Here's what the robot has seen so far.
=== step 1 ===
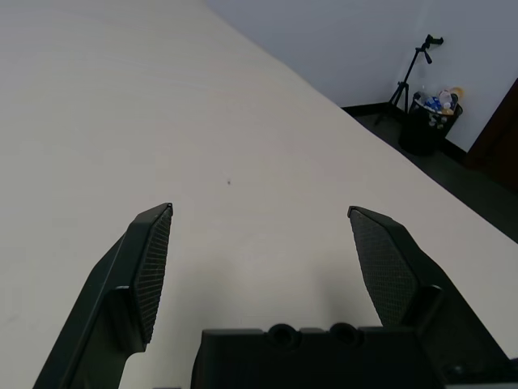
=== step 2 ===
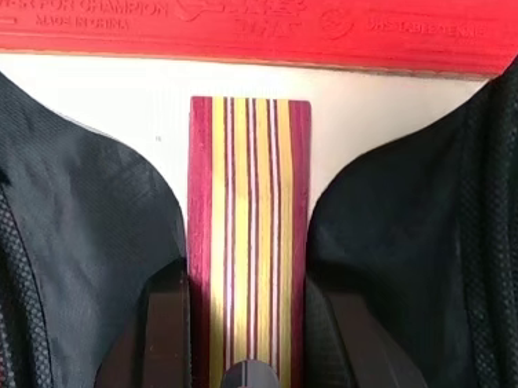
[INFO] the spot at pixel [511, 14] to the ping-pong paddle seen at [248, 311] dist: 0.090 m
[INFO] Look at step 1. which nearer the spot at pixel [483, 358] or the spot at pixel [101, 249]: the spot at pixel [483, 358]
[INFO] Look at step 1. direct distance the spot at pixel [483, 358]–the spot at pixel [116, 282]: 0.089 m
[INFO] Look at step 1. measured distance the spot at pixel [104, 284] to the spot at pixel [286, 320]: 0.129 m
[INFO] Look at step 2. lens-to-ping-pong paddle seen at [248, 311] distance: 0.120 m
